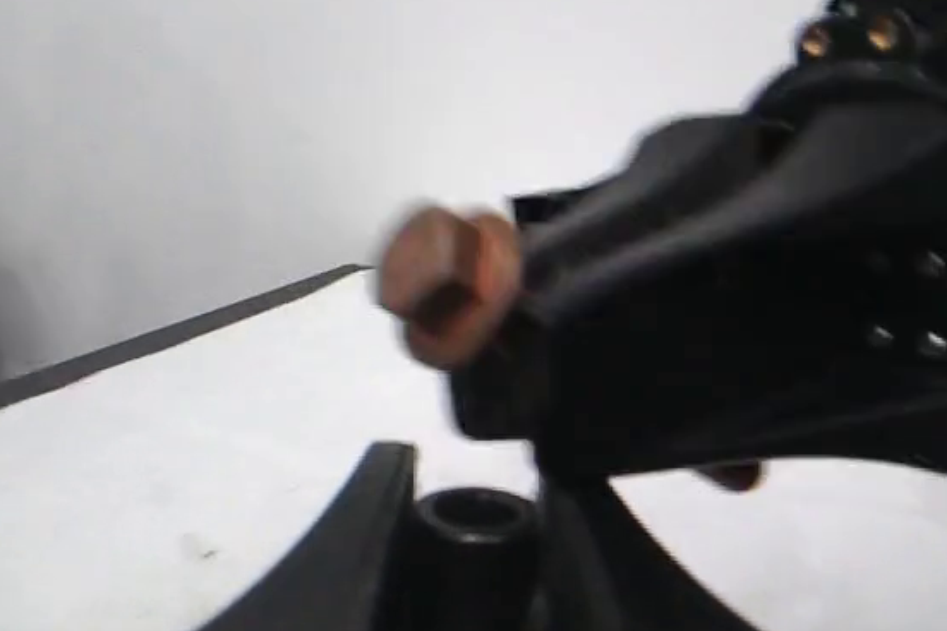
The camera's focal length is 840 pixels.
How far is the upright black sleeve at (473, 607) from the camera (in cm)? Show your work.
Real span ≈ 1.6 cm
Opposite edges: (409, 607), (537, 607)
Apparent span = 537 - 409 = 128 px
Depth = focal length · real span / apparent span = 840 · 1.6 / 128 = 10.5 cm
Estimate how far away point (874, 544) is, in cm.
40.8
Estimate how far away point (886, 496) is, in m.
0.445
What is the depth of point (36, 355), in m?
0.989
